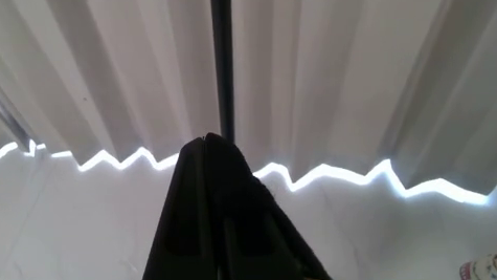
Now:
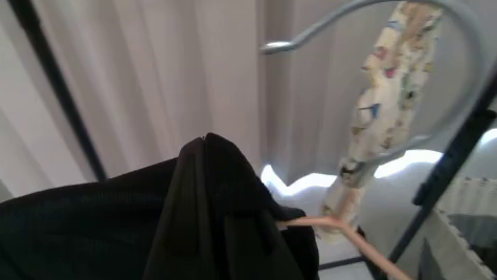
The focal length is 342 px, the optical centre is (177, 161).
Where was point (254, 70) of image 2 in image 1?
[424, 54]
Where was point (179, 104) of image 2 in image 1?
[315, 74]
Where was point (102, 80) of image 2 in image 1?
[237, 28]
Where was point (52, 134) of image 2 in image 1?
[169, 76]
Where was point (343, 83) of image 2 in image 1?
out of view
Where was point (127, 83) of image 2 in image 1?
[263, 37]
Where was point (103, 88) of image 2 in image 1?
[235, 38]
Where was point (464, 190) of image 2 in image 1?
out of view
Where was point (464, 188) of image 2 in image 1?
out of view
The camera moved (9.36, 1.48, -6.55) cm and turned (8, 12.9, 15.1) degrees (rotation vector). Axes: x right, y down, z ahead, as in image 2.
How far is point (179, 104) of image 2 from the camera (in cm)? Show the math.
In image 1: (315, 74)
Lens distortion: small
Corrected for the turn = (315, 74) rotated by (-8, -12.9, -15.1) degrees = (211, 106)
Parallax in x = 211 − 179 = 32 px
Pixels from centre = 211 − 177 = 34 px
Depth = (focal length × move right − pixels from centre × move ahead) ÷ parallax = (342 × 9.36 − 34 × (-6.55)) ÷ 32 = (3201.12 − (-222.7)) ÷ 32 = 3423.82 ÷ 32 = 107.0 cm
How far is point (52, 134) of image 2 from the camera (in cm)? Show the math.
In image 1: (169, 76)
Lens distortion: small
Corrected for the turn = (169, 76) rotated by (-8, -12.9, -15.1) degrees = (76, 138)
Parallax in x = 76 − 52 = 24 px
Pixels from centre = 76 − 177 = -101 px
Depth = (focal length × move right − pixels from centre × move ahead) ÷ parallax = (342 × 9.36 − (-101) × (-6.55)) ÷ 24 = (3201.12 − 661.55) ÷ 24 = 2539.57 ÷ 24 = 105.8 cm
